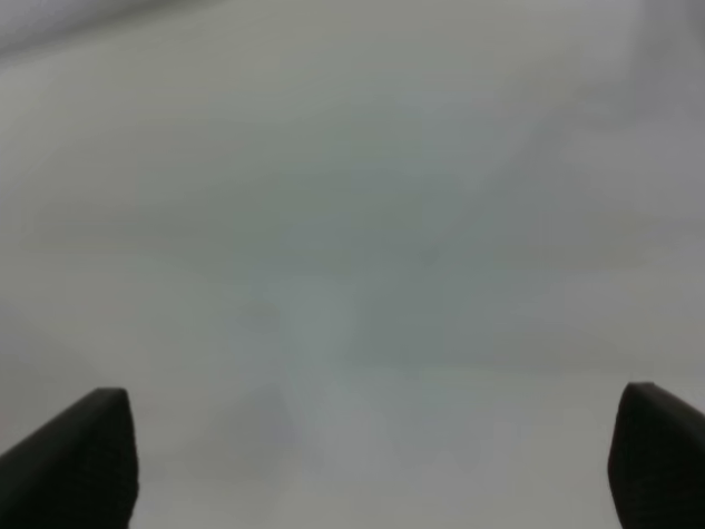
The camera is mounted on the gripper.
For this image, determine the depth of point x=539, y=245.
18.8 cm
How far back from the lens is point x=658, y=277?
18.0 cm
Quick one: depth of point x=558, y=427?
17.2 cm
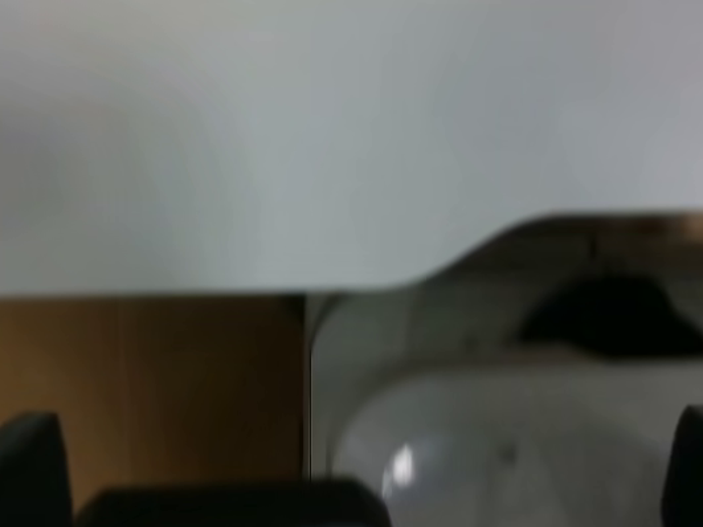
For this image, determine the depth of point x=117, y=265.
20.2 cm
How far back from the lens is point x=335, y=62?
19.2 cm
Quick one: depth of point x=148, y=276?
20.3 cm
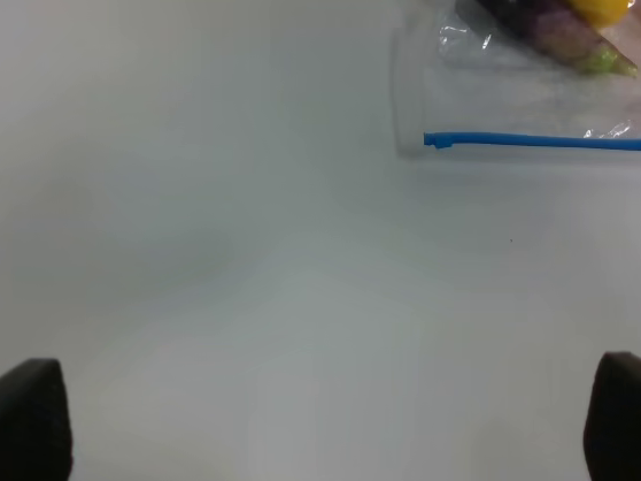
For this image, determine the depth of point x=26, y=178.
42.0 cm
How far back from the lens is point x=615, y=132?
47.7 cm
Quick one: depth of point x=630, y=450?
9.4 cm
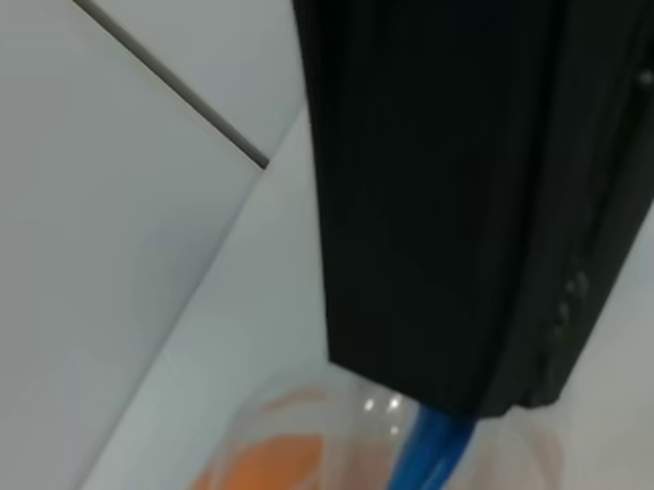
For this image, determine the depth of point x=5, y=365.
43.9 cm
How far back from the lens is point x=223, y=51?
49.6 cm
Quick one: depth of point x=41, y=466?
45.2 cm
